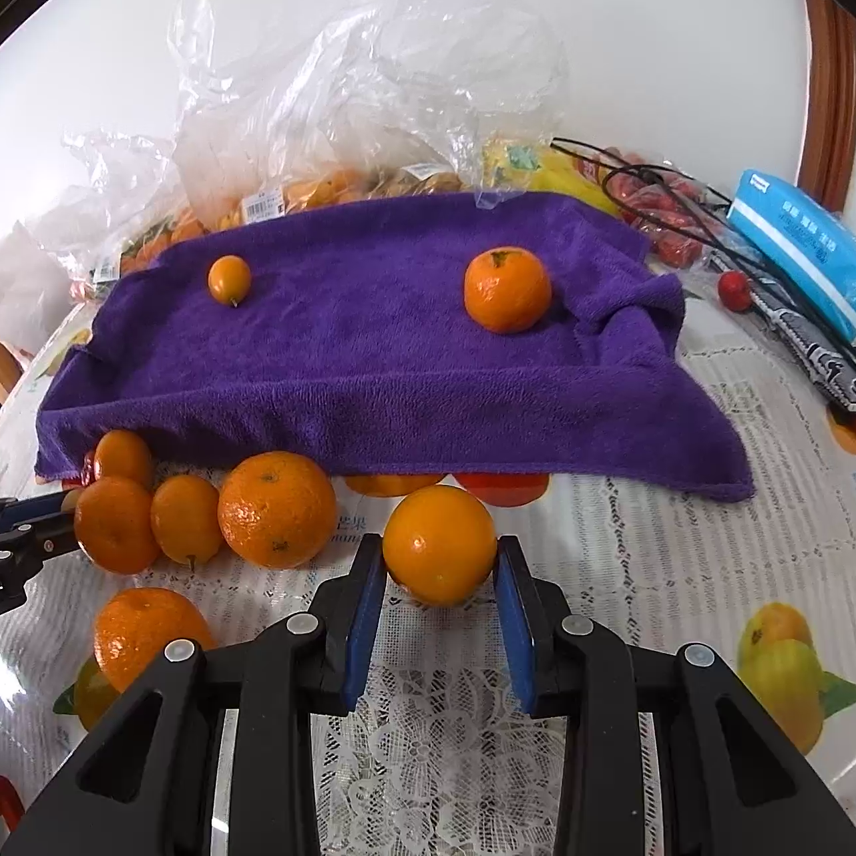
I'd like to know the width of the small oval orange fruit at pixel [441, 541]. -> 3.1 centimetres
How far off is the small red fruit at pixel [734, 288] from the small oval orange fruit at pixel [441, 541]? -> 25.6 centimetres
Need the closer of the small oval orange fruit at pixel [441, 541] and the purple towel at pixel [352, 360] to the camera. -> The small oval orange fruit
